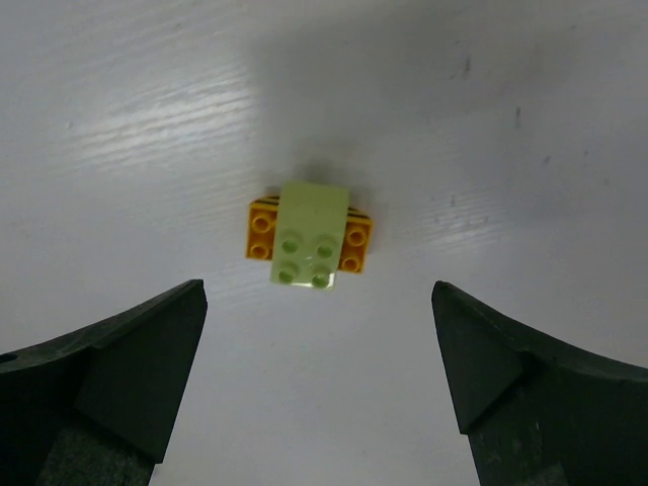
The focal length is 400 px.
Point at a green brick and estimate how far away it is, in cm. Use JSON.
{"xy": [311, 217], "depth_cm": 18.2}
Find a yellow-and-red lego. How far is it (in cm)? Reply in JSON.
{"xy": [261, 222], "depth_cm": 20.0}
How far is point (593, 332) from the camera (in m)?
0.26
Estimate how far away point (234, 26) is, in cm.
17.8
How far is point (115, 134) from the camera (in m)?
0.20
